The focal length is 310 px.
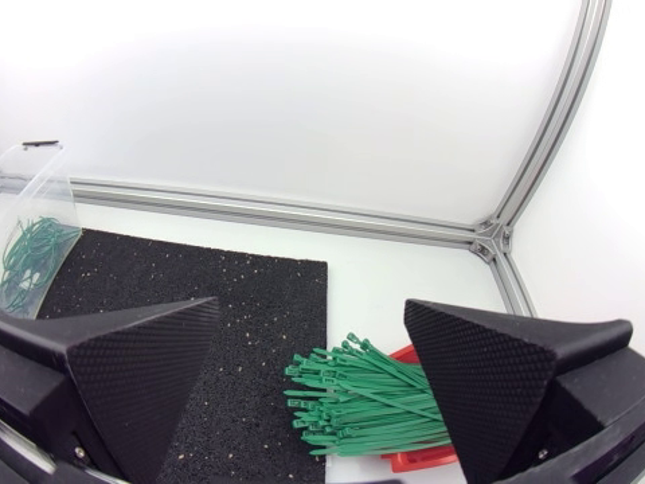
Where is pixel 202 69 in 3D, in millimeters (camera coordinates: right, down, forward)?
(-186, -265, 391)

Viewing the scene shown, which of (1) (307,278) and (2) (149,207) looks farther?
(2) (149,207)

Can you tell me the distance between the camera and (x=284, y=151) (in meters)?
0.505

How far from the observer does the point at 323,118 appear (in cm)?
46.3

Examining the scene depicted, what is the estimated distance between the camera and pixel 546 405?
38 mm

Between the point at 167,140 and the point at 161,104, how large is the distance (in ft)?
0.237

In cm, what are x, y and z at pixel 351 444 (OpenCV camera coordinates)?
(2.8, 19.3, 24.4)

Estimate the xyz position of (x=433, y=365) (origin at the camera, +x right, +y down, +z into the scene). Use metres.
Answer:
(0.034, 0.038, 0.084)

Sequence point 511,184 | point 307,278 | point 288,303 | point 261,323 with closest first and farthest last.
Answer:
point 261,323 → point 288,303 → point 307,278 → point 511,184

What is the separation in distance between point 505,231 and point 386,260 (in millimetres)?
272

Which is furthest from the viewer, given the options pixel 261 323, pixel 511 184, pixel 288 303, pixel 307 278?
pixel 511 184

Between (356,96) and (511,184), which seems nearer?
(356,96)

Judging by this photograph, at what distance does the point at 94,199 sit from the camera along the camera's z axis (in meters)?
0.514

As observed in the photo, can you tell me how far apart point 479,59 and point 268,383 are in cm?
55.9

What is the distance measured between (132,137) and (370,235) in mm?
496

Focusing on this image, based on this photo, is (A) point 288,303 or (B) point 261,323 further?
(A) point 288,303

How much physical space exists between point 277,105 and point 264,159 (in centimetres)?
10.5

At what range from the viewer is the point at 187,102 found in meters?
0.430

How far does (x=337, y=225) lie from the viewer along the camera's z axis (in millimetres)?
565

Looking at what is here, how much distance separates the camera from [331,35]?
0.364 m

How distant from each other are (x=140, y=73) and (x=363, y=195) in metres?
0.462

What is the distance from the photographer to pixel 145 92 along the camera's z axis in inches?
16.04

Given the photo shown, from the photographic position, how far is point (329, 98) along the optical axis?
1.437 ft
